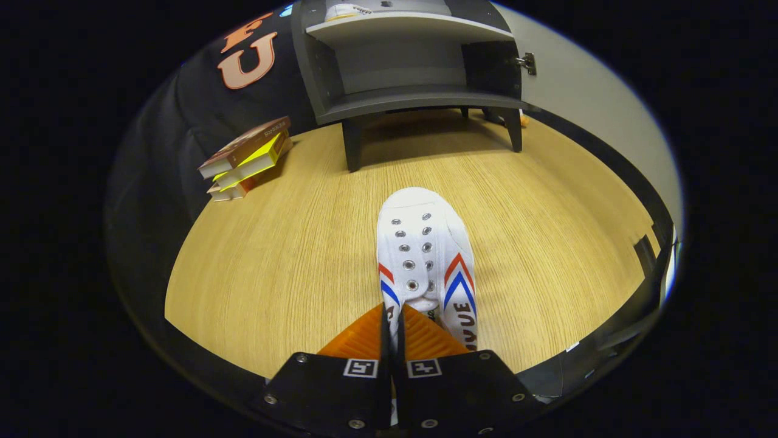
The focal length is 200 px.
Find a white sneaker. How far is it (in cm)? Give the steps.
Pixel: (444, 278)
Edge pixels: (379, 272), (472, 267)
Size in the image = sqrt((472 - 379)^2 + (272 - 267)^2) = 93 px
Physical size ≈ 7.3 cm
Distance = focal length * physical size / size in the image = 200 * 7.3 / 93 = 15.7 cm
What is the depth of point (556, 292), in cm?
14.4
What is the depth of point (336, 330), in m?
0.16
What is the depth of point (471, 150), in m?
0.34
